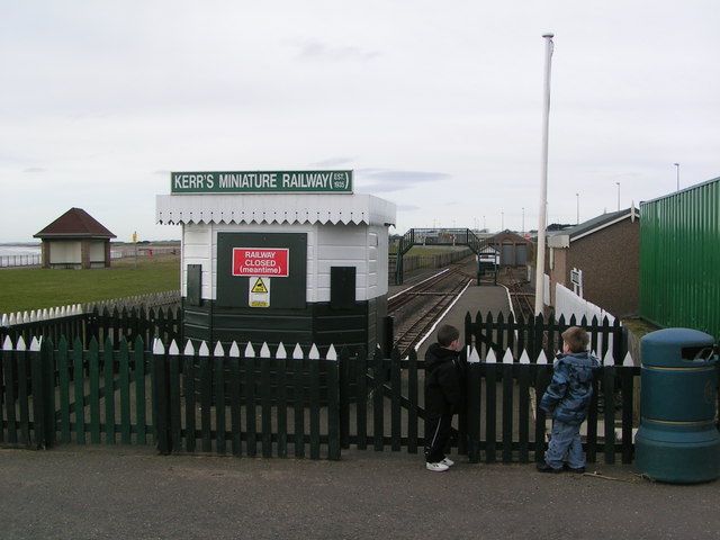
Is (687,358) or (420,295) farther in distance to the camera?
(420,295)

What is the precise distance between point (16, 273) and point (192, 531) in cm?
4636

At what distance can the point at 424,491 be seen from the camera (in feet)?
19.5

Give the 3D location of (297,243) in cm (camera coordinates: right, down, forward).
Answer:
(-81, -34, 914)

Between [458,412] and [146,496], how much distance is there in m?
2.90

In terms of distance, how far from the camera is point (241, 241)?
30.5 ft

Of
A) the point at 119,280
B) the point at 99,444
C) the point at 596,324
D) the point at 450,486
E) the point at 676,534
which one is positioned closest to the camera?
the point at 676,534

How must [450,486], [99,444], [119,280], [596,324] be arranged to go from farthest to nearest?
1. [119,280]
2. [596,324]
3. [99,444]
4. [450,486]

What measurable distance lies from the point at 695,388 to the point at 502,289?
3611 cm

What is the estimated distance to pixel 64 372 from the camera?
7098 millimetres

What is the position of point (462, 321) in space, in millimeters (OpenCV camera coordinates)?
(3583, 1782, 24438)

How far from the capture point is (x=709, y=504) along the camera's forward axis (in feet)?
18.2

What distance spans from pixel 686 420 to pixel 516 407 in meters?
4.13

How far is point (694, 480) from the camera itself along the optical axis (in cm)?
593

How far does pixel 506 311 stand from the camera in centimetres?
2861

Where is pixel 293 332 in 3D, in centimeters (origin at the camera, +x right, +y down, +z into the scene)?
(-87, 81, 909)

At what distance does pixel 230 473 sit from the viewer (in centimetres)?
646

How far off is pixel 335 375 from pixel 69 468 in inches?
104

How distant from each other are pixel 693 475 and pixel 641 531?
45.3 inches

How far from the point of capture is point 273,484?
242 inches

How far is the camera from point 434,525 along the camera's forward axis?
523cm

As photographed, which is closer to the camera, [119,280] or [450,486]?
[450,486]

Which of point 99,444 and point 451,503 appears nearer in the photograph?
point 451,503
